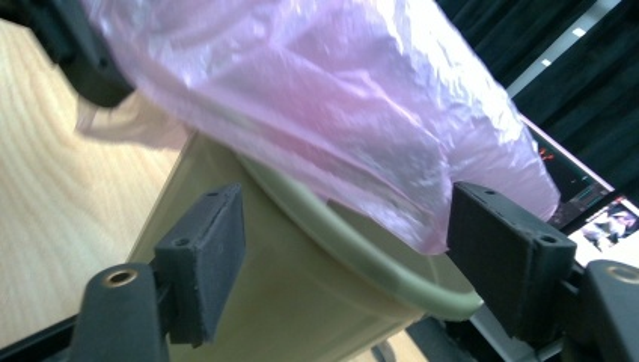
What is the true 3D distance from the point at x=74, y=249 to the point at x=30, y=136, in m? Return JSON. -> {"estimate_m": 0.131}
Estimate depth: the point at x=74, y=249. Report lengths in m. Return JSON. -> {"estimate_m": 0.252}
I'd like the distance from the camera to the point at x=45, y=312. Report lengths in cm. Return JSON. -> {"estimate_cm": 21.2}
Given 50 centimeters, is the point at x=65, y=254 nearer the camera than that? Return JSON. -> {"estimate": true}
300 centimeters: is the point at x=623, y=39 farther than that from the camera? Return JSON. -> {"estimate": false}
